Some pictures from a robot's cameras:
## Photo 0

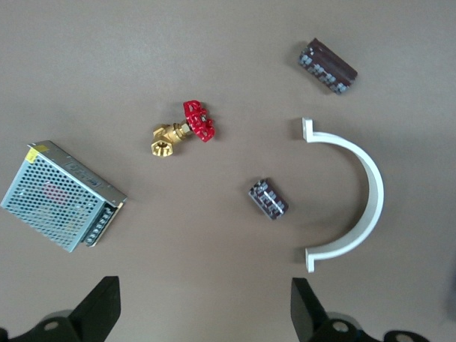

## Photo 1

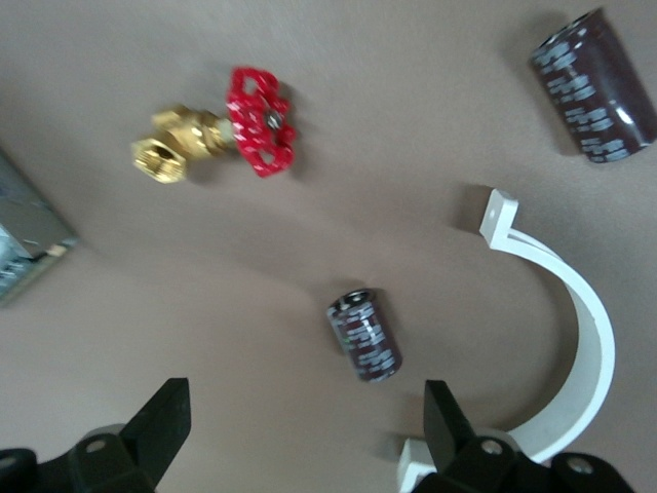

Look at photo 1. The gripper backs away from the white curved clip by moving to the left.
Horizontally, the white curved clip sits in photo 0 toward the right.
